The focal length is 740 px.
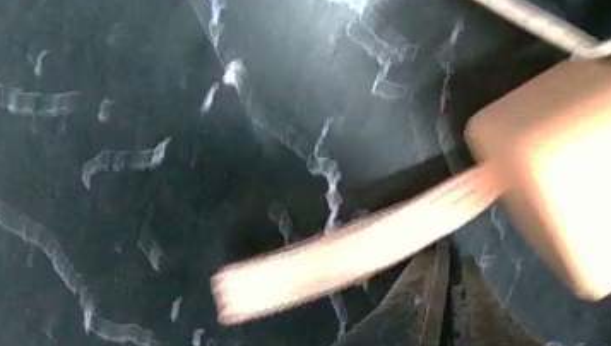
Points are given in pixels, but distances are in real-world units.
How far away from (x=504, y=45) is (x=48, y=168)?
0.079 metres

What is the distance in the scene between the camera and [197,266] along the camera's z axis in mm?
137

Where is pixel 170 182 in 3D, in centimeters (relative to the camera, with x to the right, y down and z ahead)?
(-2.2, 0.2, 13.0)

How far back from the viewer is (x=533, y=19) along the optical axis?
126 mm

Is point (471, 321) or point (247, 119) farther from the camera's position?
point (247, 119)

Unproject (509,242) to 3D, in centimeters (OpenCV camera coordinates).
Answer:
(4.2, 1.4, 14.9)

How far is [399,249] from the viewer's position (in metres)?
0.133

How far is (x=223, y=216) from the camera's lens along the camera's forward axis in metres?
0.134

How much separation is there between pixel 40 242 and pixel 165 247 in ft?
0.063

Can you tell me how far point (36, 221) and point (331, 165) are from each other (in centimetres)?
4.8

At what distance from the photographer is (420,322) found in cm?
10.3

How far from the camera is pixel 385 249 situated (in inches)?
5.25

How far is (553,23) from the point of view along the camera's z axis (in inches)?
4.97

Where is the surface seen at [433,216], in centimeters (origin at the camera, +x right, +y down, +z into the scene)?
(2.3, 0.8, 13.2)

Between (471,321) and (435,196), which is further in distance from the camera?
(435,196)

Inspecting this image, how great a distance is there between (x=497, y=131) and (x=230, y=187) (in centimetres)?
4.7

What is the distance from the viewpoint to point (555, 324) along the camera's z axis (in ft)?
0.527

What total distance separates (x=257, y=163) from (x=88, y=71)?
30mm

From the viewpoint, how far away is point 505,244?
14.9 centimetres

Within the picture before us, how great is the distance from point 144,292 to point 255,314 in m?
0.019
